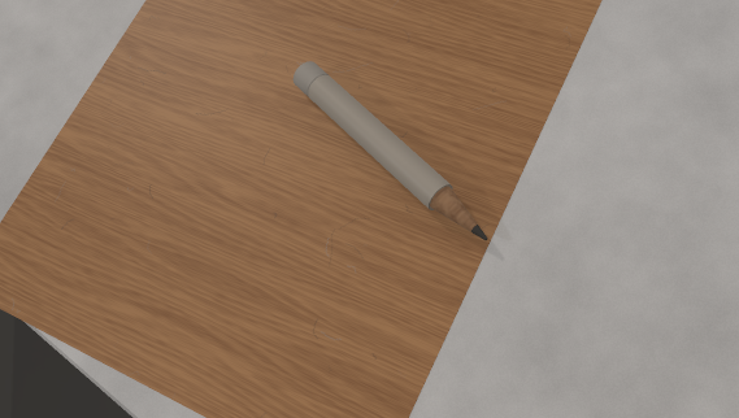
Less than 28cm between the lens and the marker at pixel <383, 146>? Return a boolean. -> False
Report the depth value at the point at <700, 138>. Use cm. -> Approx. 37.9cm.
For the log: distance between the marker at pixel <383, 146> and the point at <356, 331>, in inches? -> Approx. 3.8in.
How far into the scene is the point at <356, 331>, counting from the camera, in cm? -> Approx. 38.8cm.
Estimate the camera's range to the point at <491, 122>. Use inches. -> Approx. 16.3in.
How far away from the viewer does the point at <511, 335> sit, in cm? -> Approx. 36.7cm.
